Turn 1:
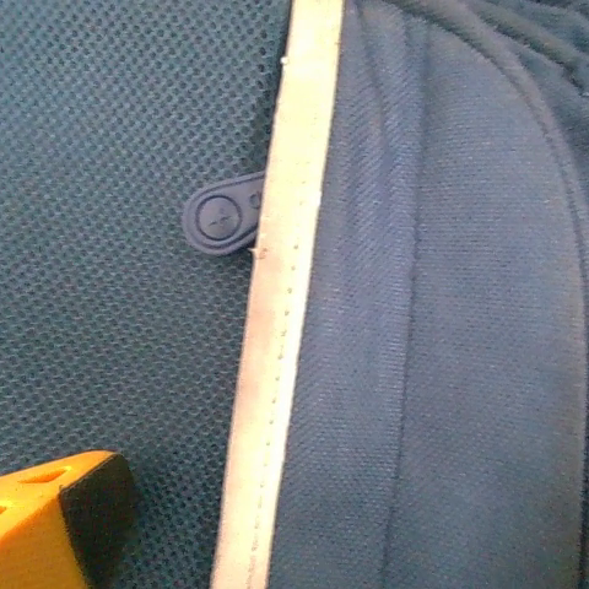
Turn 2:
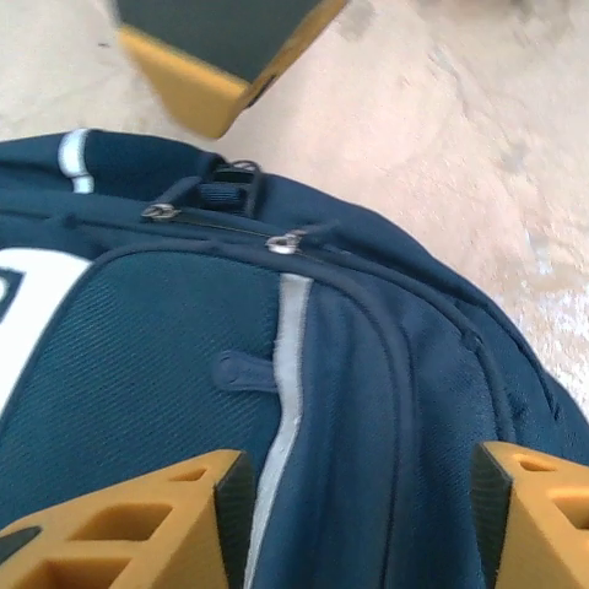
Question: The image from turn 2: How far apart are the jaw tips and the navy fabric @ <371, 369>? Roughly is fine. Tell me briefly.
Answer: Straight-line range from the fingertips to the navy fabric @ <371, 369>: 0.08 metres.

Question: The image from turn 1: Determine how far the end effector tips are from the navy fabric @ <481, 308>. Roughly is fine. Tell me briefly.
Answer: From the end effector fingertips to the navy fabric @ <481, 308> it is 0.04 metres.

